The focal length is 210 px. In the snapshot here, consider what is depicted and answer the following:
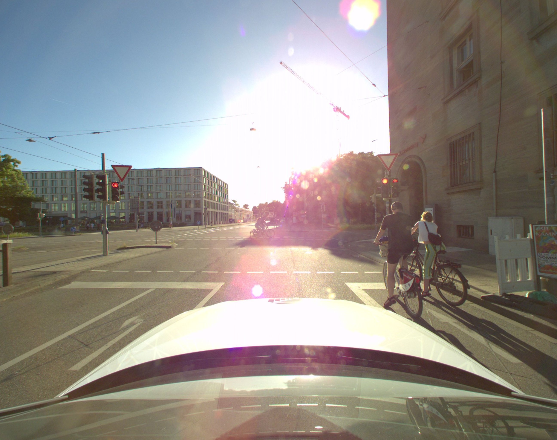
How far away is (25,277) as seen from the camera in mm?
5770

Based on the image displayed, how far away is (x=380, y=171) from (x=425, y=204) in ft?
115

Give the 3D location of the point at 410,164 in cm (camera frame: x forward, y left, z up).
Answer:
(1287, -790, 331)

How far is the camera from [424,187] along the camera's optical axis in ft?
36.0

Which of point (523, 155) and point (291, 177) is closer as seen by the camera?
point (523, 155)

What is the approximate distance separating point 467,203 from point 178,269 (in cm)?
1121

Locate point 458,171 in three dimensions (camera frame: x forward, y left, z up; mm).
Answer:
(8866, -7510, 1967)

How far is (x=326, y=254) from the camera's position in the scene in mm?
9606

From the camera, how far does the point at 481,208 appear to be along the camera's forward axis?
7895 millimetres

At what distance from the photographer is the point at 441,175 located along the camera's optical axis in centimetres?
981

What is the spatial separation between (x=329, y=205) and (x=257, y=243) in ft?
109

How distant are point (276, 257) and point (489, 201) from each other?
8.18m

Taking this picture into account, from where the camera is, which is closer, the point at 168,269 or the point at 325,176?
the point at 168,269

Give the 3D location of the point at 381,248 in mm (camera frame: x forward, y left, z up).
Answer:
(4124, -1969, -586)

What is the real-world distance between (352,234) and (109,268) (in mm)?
17972

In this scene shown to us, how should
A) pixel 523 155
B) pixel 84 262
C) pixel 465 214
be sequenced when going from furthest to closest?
pixel 465 214 → pixel 84 262 → pixel 523 155

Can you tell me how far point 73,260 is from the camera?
7.96 metres

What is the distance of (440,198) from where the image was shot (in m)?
9.93

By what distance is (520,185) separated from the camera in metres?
6.57

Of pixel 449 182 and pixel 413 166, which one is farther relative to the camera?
pixel 413 166

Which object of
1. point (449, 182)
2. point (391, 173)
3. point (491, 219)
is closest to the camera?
point (491, 219)

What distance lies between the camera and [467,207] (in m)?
8.45

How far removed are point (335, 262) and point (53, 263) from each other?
33.7 ft
